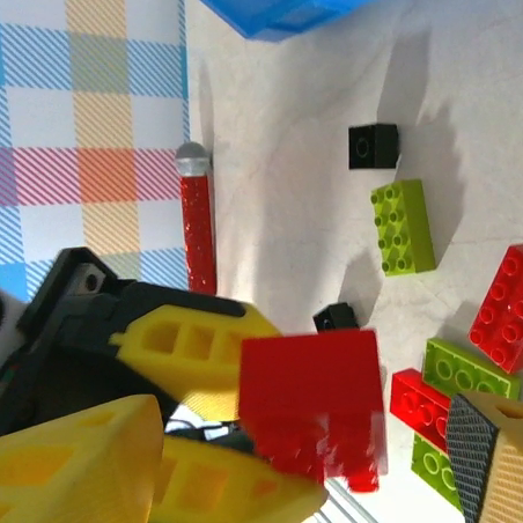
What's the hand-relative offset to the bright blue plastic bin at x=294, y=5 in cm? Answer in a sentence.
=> It needs 0.5 cm to the left, 8.5 cm up and 29.9 cm forward.
